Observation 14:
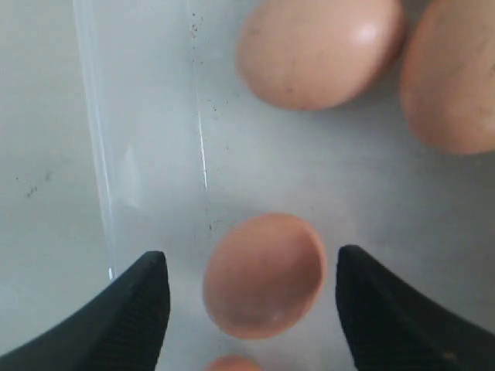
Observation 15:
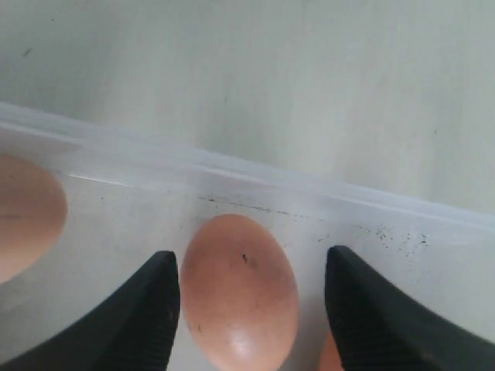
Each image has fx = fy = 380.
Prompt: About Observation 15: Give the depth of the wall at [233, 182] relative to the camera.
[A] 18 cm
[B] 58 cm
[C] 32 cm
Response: A

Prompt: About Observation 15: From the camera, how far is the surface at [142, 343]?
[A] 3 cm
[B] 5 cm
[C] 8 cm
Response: C

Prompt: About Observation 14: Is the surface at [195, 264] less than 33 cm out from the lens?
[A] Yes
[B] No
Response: A

